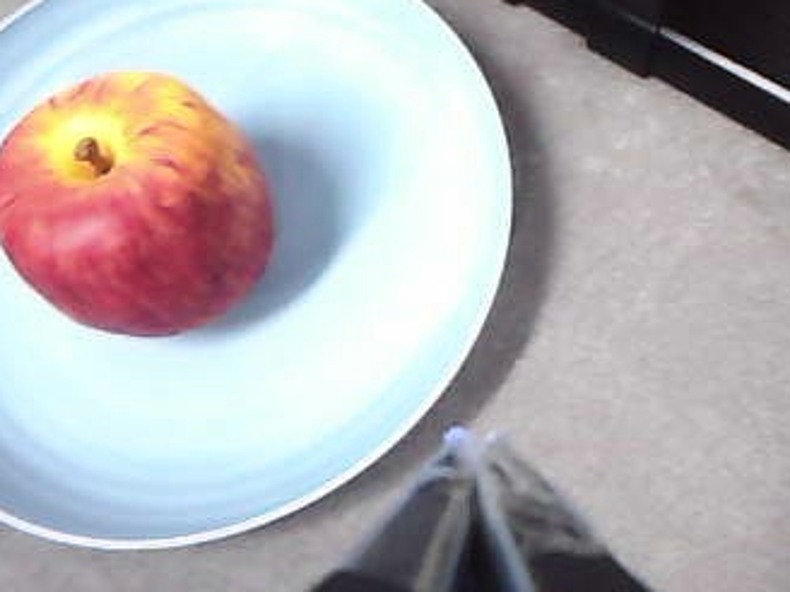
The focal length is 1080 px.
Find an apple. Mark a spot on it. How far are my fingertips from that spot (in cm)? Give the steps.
Where the fingertips would meet: at (475, 470), depth ≈ 13.4 cm
Apple: at (133, 203), depth ≈ 27.7 cm
Forward = object depth − fingertip depth = 27.7 − 13.4 = 14.3 cm
Right of the fingertips ≈ -8.7 cm
Down from the fingertips ≈ -4.1 cm
Total distance = √(forward² + right² + down²) = √(14.3² + (-8.7)² + (-4.1)²) = 17.2 cm
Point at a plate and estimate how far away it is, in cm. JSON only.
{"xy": [364, 292], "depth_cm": 33.2}
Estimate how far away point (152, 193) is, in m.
0.278
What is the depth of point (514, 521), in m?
0.108
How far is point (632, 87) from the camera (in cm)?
35.6
